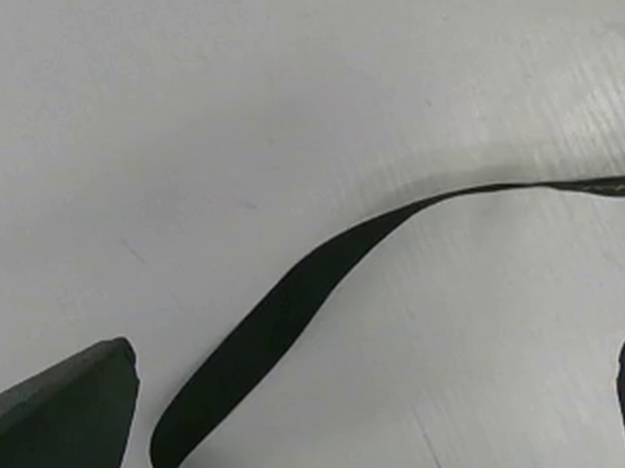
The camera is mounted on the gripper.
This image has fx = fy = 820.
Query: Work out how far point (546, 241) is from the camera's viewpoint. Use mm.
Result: 345 millimetres.
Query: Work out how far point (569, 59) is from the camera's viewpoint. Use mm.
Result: 338 millimetres.
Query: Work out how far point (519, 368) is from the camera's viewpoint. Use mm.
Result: 352 millimetres.
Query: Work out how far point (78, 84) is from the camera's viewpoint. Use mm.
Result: 371 millimetres.
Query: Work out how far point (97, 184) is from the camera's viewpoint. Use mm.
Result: 374 millimetres.
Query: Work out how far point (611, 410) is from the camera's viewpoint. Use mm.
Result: 348 millimetres.
